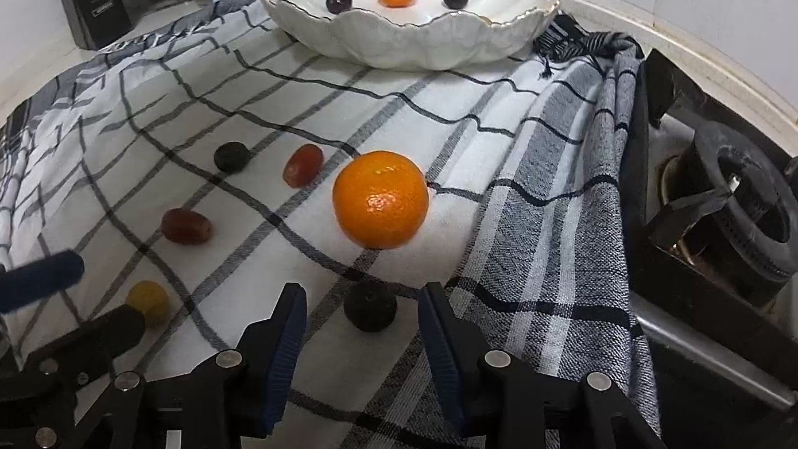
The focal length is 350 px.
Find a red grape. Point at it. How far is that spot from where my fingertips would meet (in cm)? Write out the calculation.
Where the fingertips would meet: pixel (365, 293), depth: about 12.9 cm
Red grape: pixel (303, 165), depth: about 19.4 cm
Ahead = object depth - fingertip depth = 19.4 - 12.9 = 6.5 cm
Right of the fingertips: about -3.4 cm
Down from the fingertips: about -5.4 cm
Straight-line distance = sqrt(ahead^2 + right^2 + down^2) = sqrt(6.5^2 + (-3.4)^2 + (-5.4)^2) = 9.1 cm
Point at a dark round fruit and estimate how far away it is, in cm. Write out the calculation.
Position in the image: (370, 307)
Edge pixels: (343, 304), (397, 306)
Apparent span = sqrt((397 - 343)^2 + (306 - 304)^2) = 54 px
True span: about 2.2 cm
Distance = focal length * true span / apparent span = 350 * 2.2 / 54 = 14.3 cm
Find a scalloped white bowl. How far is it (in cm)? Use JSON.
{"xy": [403, 43], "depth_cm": 21.5}
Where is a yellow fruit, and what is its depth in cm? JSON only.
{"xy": [149, 301], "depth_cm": 13.6}
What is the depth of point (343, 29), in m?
0.22
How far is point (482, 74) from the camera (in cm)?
26.4
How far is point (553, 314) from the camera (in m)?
0.12
